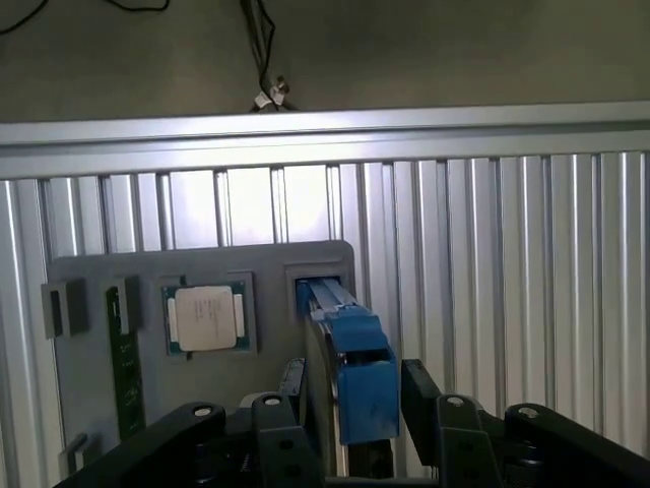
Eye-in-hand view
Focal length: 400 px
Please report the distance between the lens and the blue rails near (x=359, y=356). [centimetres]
13.3 cm.

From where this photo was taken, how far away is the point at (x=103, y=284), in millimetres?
246 mm.

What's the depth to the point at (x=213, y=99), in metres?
1.066 m.

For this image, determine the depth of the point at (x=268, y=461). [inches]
3.2 in.

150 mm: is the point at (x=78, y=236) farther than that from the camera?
Yes.

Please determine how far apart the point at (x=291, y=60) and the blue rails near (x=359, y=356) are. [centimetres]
108.3 cm.

